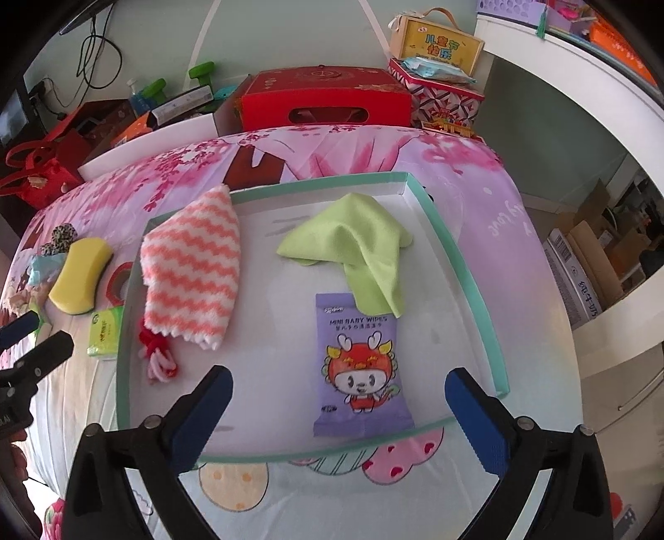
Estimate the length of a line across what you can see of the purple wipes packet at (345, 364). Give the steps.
True size ≈ 5.3 cm
Edges: (316, 364), (397, 365)
Size in the image = √((397 − 316)² + (365 − 364)²) = 81 px
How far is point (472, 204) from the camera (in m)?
0.26
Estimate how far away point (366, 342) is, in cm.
17.0
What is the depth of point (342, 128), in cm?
34.3
